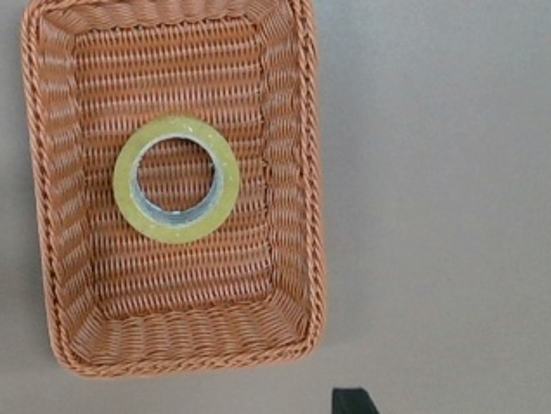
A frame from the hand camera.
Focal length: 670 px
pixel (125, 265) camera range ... 64 centimeters
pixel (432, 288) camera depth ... 69 centimeters
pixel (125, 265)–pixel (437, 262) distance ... 30 centimeters
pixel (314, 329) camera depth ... 62 centimeters
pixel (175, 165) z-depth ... 62 centimeters
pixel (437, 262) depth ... 68 centimeters
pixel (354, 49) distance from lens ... 63 centimeters
